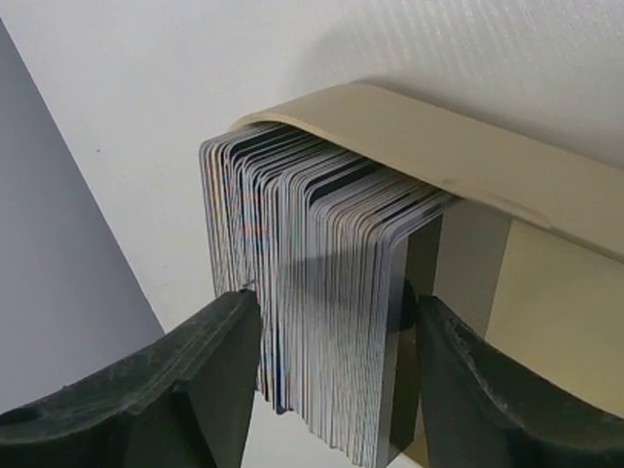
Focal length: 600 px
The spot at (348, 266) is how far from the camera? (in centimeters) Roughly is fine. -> around 15 cm
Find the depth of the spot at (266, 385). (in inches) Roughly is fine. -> around 8 in
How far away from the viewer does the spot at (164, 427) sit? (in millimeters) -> around 85 mm
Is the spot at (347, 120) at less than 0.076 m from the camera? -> no
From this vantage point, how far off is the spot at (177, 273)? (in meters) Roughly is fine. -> around 0.34 m
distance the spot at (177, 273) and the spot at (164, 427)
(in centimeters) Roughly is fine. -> around 26 cm
